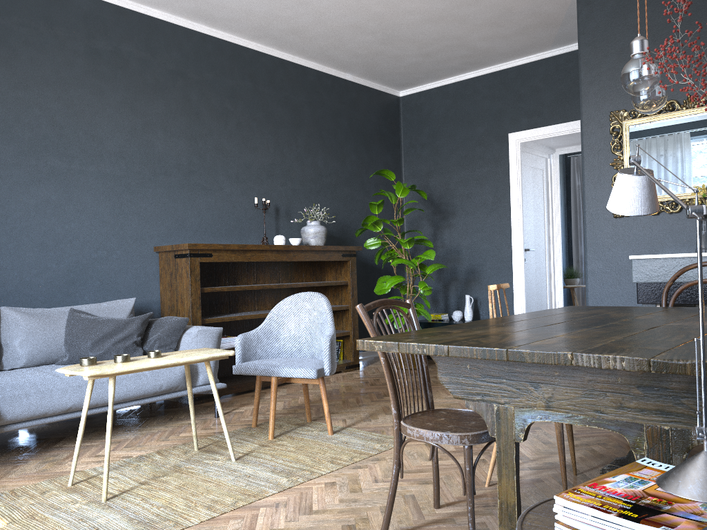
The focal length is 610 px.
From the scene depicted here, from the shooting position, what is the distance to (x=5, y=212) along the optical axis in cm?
390

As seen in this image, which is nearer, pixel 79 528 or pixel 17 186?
pixel 79 528

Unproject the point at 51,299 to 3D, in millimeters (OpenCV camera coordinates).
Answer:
(-2023, 168, 4099)

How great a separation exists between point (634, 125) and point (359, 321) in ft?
10.7

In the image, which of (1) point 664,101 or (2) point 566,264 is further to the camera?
(2) point 566,264

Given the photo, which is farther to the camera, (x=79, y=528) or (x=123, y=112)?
(x=123, y=112)

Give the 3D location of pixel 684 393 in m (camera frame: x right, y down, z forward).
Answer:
(0.74, 0.27, 1.38)

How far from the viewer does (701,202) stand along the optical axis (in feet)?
13.3

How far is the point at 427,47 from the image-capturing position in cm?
572

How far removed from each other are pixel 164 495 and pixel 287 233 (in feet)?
11.2

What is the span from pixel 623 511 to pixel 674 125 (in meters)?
3.90

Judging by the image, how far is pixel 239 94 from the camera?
17.5 feet

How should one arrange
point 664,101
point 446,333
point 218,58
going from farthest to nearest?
point 218,58 > point 664,101 > point 446,333

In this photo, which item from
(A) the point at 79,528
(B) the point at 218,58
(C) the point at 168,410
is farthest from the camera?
(B) the point at 218,58

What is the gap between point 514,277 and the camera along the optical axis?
20.3ft

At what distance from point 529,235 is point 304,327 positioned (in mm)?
3505

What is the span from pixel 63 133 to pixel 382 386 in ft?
9.79

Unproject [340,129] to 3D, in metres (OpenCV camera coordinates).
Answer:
(-0.13, -1.50, 6.32)

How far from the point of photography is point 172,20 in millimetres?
4845

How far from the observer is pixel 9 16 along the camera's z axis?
3941mm

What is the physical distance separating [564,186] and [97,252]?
334 inches

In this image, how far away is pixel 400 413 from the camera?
84.7 inches

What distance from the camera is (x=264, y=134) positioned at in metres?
5.54
